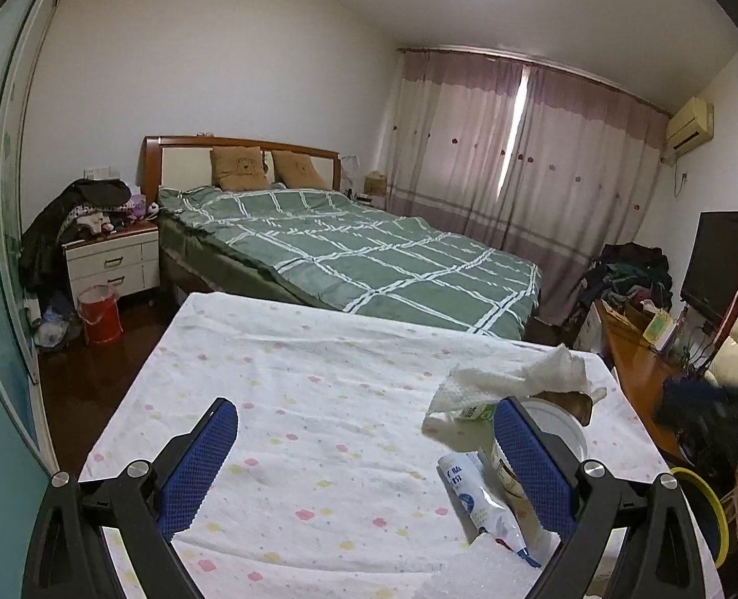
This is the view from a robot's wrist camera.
**Straight-line distance, the point at (230, 337) to the point at (120, 268), in feet?**
5.3 feet

**Which is closer to where the photo was taken from, the point at (404, 63) or the point at (397, 248)?**
the point at (397, 248)

**depth of the point at (550, 323)
In feet, please.**
9.2 feet

**Roughly how much farther back than the point at (230, 337) is the point at (373, 300), in feet?**
2.2 feet

